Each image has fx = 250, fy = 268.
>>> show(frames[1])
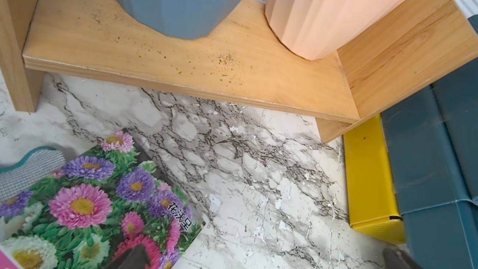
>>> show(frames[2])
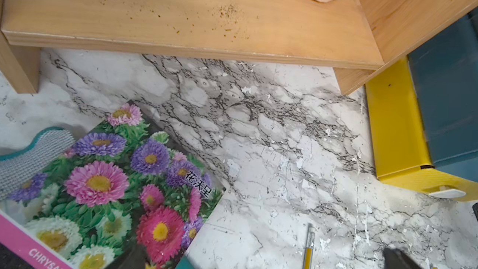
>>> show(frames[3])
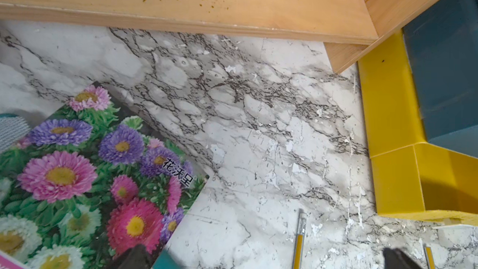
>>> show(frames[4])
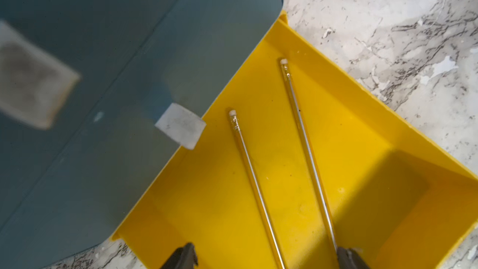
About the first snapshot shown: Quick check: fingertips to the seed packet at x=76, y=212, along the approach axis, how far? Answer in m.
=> 0.069 m
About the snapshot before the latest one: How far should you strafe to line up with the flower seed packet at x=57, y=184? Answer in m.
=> 0.128 m to the left
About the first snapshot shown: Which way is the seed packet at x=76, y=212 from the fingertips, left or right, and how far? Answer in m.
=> 0.133 m to the left
